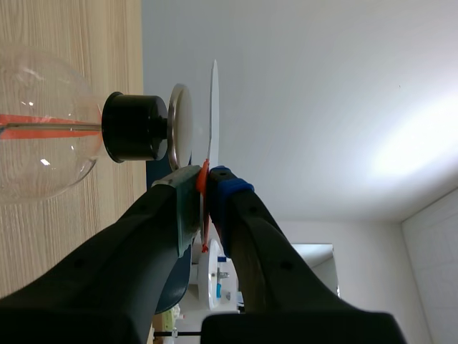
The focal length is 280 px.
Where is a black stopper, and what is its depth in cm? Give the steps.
Location: (134, 120)
Endpoints: (134, 95), (134, 160)
Size in the image = 160 - 95 = 65 px
True size ≈ 3.4 cm
Distance from the camera = focal length * true size / size in the image = 280 * 3.4 / 65 = 14.6 cm
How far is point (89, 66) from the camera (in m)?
0.334
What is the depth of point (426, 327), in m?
2.274
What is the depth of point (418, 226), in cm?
242.3
